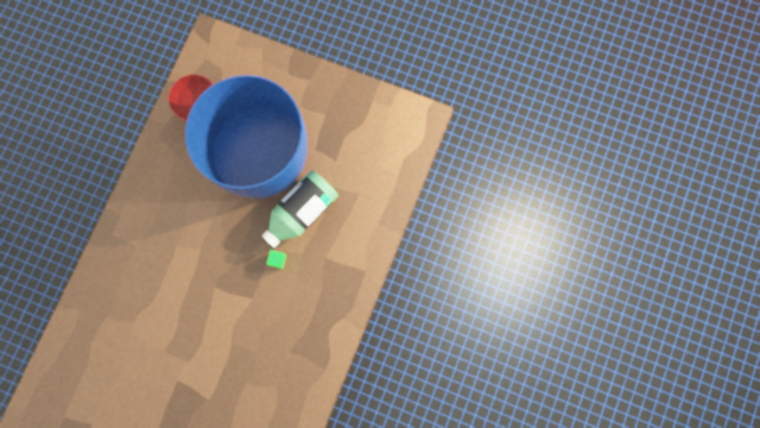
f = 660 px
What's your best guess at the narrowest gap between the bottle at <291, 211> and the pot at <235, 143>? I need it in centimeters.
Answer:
1.1
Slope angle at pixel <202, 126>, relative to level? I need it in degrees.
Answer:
86
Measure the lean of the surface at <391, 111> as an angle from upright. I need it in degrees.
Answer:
90
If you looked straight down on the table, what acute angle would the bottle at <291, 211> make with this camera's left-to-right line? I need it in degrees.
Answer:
47
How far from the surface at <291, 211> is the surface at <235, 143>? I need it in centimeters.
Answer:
19.0
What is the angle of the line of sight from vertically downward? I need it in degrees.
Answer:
11
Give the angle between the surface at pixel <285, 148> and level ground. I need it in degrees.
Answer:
0
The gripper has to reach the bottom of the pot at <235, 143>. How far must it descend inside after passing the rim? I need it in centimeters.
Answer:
12.1
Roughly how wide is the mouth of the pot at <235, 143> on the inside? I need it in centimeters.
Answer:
18.8
